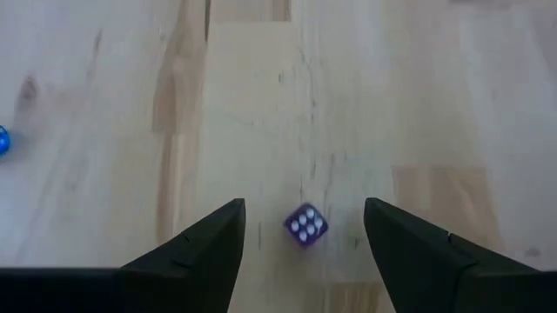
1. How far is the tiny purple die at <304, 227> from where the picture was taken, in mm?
112
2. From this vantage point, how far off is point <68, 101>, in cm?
13.3
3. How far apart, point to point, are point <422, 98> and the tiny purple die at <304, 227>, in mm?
87
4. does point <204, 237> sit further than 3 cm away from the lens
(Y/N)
Y
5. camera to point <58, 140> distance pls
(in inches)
5.0
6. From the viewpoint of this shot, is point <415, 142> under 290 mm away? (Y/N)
Y
